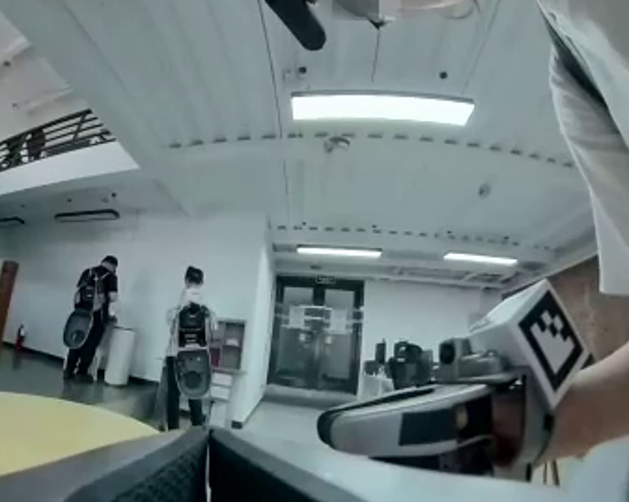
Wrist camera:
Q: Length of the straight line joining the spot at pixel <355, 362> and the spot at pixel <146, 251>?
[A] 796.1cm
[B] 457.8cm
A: B
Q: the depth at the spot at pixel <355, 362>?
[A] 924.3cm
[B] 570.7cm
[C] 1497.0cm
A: B
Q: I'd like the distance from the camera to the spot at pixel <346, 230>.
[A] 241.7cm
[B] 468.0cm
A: B
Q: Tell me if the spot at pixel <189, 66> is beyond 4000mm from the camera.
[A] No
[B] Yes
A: A
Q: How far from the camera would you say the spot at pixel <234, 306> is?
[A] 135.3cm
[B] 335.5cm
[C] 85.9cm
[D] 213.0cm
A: B
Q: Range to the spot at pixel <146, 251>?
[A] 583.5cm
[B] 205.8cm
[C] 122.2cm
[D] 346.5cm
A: D
